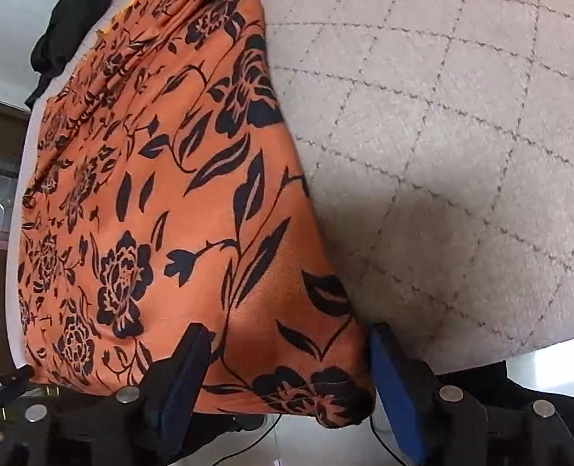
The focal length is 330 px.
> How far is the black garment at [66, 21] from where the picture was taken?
Roughly 19.5 in
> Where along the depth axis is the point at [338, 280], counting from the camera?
Roughly 4.8 in
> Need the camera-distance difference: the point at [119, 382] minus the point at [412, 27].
Roughly 3.4 in
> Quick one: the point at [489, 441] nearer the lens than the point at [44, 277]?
Yes
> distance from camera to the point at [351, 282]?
Roughly 4.9 in
